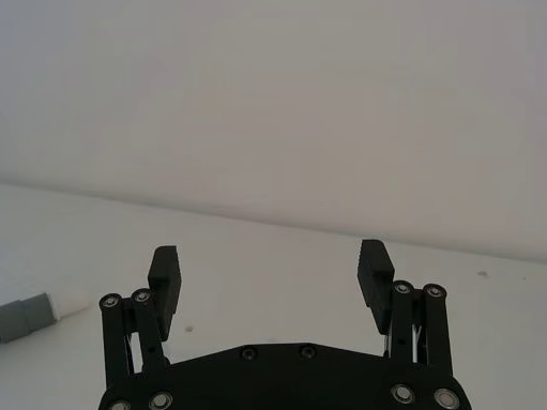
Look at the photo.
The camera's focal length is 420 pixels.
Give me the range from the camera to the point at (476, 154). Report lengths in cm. approx. 39.6 cm
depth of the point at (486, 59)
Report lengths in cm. approx. 35.7 cm
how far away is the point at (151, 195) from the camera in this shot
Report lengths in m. approx. 0.506 m
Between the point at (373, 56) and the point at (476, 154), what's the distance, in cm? approx. 13.3 cm
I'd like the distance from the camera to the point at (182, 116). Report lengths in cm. approx. 44.7 cm
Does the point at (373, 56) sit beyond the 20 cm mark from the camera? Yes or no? yes
